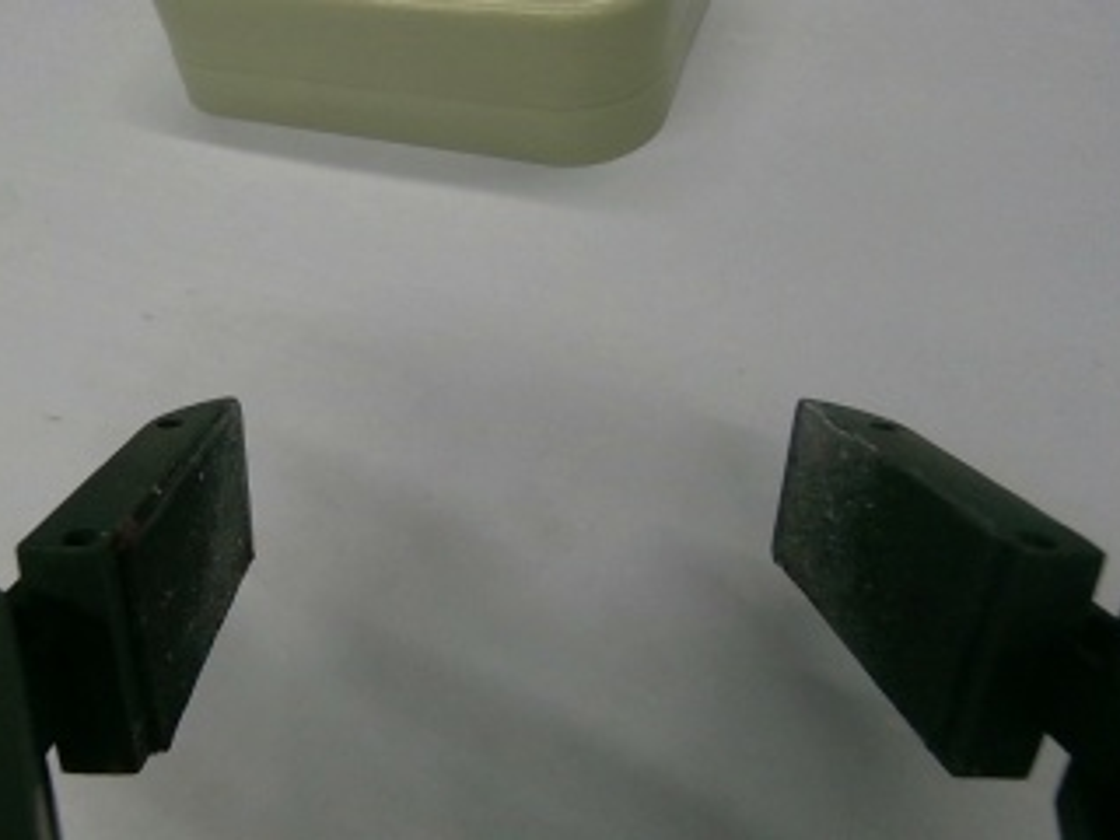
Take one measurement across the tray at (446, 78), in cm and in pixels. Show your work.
Actual span: about 11.5 cm
Opposite edges: (183, 82), (677, 82)
Apparent span = 677 - 183 = 494 px
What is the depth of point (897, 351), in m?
0.129
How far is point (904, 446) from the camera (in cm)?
7.9
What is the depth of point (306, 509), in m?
0.128
